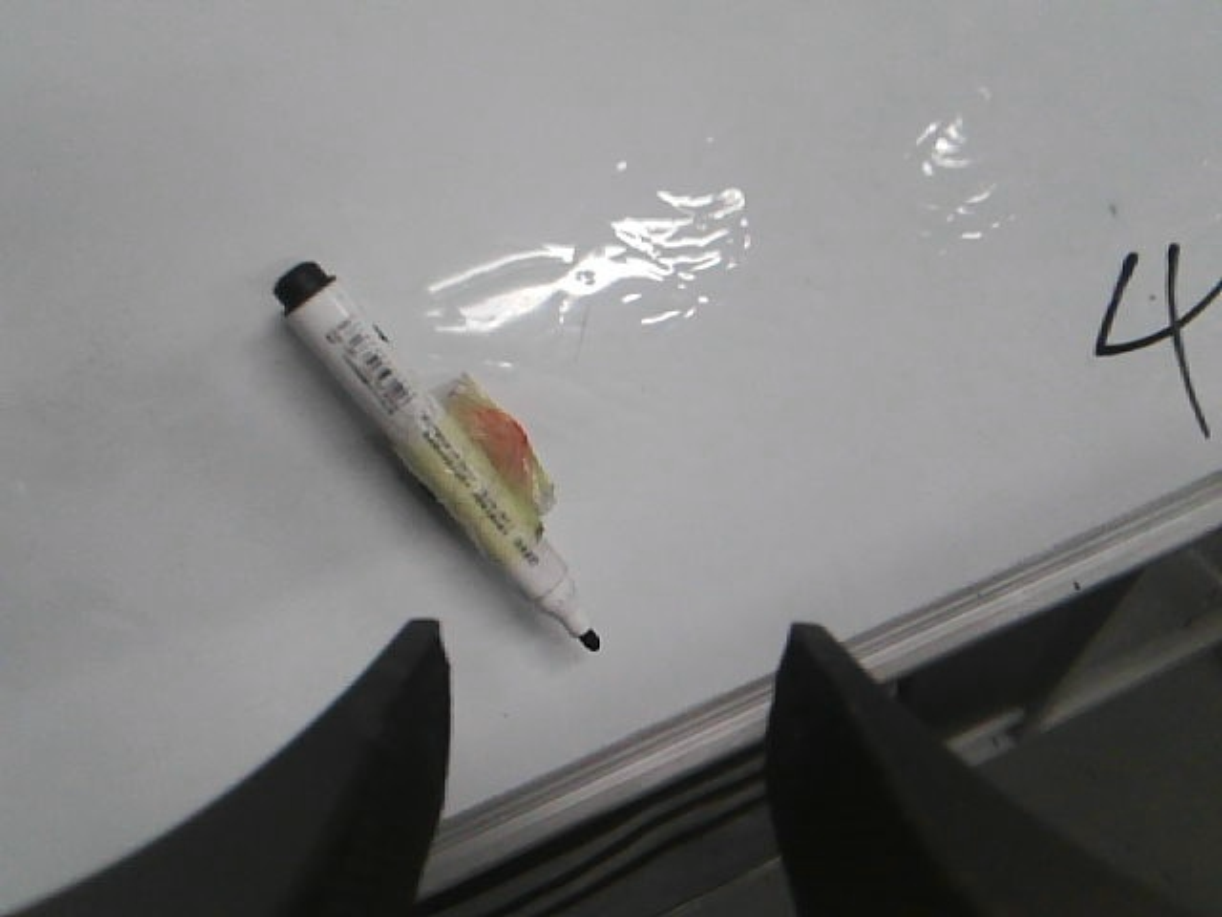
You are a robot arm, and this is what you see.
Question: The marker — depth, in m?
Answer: Around 0.239 m

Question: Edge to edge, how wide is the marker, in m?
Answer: Around 0.017 m

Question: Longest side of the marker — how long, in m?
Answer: Around 0.131 m

